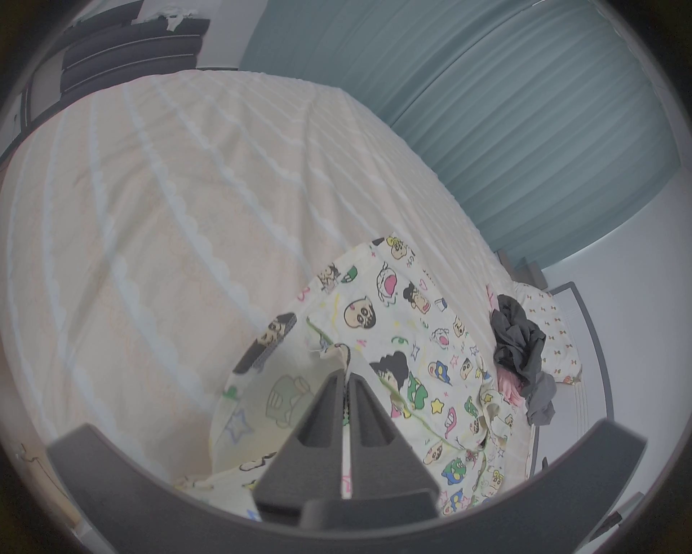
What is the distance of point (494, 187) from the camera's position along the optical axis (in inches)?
39.91

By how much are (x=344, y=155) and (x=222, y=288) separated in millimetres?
380

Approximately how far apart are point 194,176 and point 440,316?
16.34 inches

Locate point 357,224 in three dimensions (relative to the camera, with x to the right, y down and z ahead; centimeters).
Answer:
(1.9, -8.3, 28.6)

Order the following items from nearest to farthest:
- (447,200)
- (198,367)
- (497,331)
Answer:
(198,367) → (497,331) → (447,200)

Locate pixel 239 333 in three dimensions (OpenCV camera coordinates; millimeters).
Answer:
(-87, 47, 137)

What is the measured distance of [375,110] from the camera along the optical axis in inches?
40.45

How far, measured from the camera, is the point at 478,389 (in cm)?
29.9

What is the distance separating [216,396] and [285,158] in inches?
12.32

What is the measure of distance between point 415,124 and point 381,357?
4.742 ft

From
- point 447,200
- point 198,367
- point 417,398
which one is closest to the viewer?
point 198,367

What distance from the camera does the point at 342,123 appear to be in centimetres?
48.4

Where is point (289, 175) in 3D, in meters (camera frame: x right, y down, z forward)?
(-0.080, -0.145, 0.242)

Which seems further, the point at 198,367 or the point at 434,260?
the point at 434,260

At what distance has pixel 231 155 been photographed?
0.204m

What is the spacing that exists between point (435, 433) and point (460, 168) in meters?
1.462

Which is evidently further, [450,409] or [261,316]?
[450,409]

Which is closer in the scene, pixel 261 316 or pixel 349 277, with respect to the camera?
pixel 261 316

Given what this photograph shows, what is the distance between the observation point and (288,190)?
230mm

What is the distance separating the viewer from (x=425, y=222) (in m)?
0.471

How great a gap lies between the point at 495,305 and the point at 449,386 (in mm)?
492

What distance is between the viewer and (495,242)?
1.306 metres

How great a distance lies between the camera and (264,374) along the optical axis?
13.1 cm
